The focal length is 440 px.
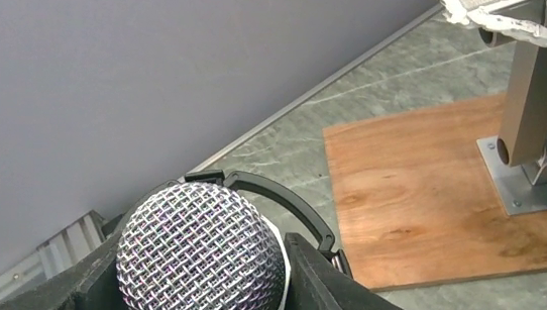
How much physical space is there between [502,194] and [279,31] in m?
0.33

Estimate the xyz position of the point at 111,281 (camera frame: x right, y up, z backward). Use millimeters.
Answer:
(-38, -29, -96)

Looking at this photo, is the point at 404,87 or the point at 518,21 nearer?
the point at 518,21

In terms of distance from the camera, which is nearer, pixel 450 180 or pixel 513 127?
pixel 513 127

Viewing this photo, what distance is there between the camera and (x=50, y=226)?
0.57 metres

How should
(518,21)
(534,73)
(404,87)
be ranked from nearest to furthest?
(518,21) → (534,73) → (404,87)

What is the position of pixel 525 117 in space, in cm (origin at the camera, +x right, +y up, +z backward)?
(21.4, 3.1, -40.2)

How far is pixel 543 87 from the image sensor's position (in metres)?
0.37

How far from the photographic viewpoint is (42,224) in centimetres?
56.0

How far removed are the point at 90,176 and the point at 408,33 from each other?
49.6 cm

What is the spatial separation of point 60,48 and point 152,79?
11.5 cm

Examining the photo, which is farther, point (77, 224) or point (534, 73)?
point (77, 224)

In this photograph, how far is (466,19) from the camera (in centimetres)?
30.4

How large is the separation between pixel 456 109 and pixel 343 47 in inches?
7.80

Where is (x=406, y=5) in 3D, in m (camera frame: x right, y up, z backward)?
(0.199, 0.226, -0.710)

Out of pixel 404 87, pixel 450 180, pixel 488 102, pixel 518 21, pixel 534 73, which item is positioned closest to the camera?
pixel 518 21

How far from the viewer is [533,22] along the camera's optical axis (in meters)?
0.31

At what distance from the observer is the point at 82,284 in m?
0.08

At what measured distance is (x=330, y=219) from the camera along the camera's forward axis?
53.0 centimetres

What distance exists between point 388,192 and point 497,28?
255mm

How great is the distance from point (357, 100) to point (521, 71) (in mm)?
265

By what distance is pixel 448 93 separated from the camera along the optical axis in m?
0.60

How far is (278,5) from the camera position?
56.6 cm
